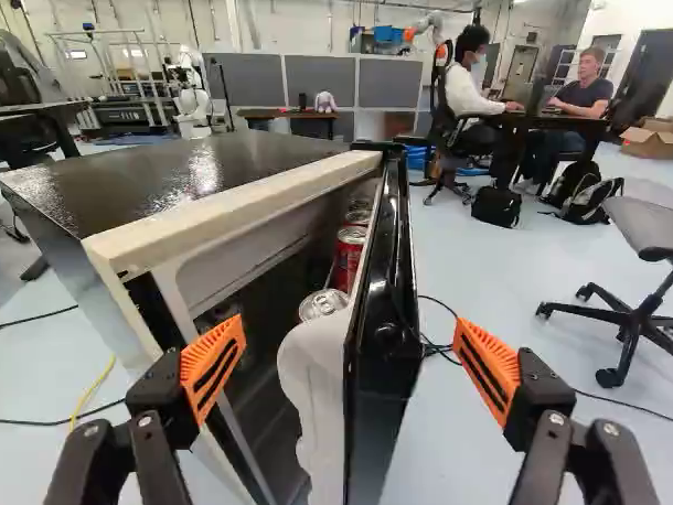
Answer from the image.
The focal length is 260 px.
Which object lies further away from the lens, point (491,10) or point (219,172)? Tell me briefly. Of point (491,10) and point (219,172), the one farther from the camera is point (491,10).
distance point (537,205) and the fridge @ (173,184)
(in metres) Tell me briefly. The segment joining point (537,205) and the fridge @ (173,184) has a length of 3.03 m.
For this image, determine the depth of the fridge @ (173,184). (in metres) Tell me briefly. The fridge @ (173,184) has a depth from the camera of 0.31 m.
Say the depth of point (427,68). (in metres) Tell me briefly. Measured from the camera, point (427,68) is 3.47 m away.
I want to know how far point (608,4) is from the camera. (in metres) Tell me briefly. The z-distance from the camera to point (608,4) is 4.78 m.
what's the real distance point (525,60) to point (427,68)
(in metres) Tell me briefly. The vector from point (525,60) to point (427,68) has a length of 4.71 m.
